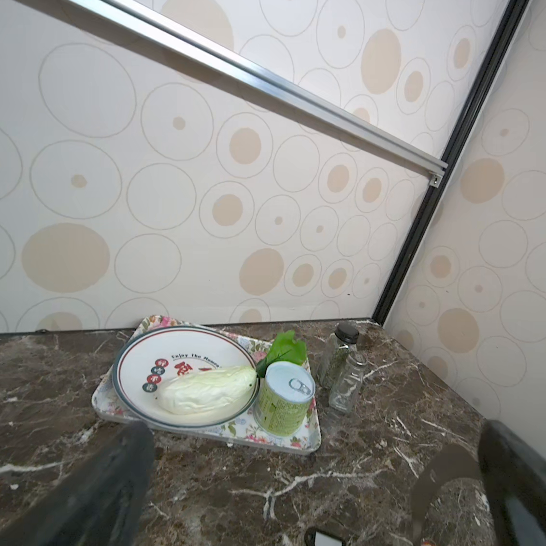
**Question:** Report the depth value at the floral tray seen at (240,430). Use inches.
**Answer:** 17.2 in.

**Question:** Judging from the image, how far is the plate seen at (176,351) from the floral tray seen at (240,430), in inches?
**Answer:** 6.3 in.

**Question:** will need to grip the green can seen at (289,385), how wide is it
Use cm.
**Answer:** 6.8 cm.

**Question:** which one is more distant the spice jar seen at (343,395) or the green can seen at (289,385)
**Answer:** The spice jar.

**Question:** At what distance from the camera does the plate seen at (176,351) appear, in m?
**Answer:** 0.510 m.

